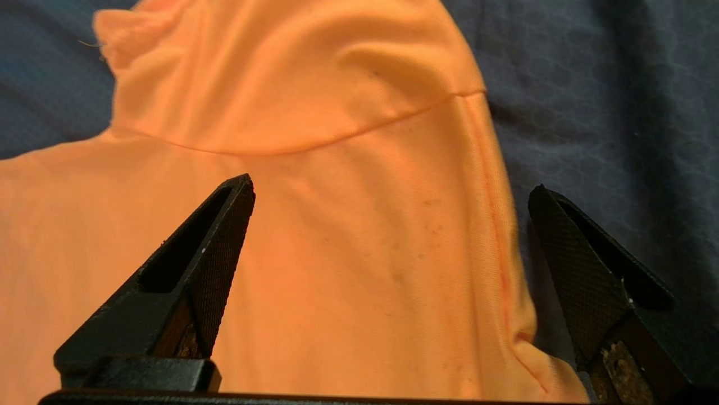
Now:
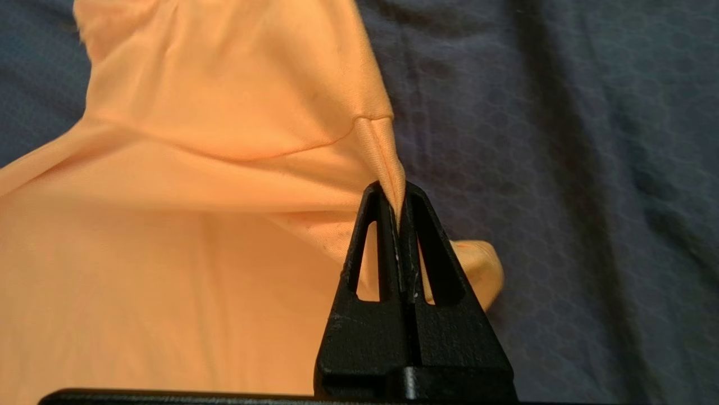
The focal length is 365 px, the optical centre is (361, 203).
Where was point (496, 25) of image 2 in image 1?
[599, 137]
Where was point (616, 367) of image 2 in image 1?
out of view
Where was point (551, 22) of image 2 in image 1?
[680, 157]
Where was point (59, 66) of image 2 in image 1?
[89, 105]
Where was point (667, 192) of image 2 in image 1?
out of view
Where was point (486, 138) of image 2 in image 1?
hidden
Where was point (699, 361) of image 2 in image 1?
out of view
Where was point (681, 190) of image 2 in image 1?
out of view
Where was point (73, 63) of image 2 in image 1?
[105, 105]
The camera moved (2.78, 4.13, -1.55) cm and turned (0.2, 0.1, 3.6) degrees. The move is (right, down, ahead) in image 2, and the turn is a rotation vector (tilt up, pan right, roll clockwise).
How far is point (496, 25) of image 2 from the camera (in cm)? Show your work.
Match in image 1: (599, 137)
Lens distortion: small
Without the rotation = (599, 137) rotated by (-0.2, -0.1, -3.6) degrees = (593, 124)
Parallax in y = 124 - 25 = 99 px
Pixels from centre = 124 - 203 = -79 px
Depth = (focal length · move down - pixels from centre · move ahead) / parallax = (365 · 4.13 - (-79) · (-1.55)) / 99 = (1507.45 - 122.45) / 99 = 1385 / 99 = 14.0 cm
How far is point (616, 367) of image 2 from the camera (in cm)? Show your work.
Match in image 1: out of view, so can't triangulate
Depth ≈ 12.9 cm
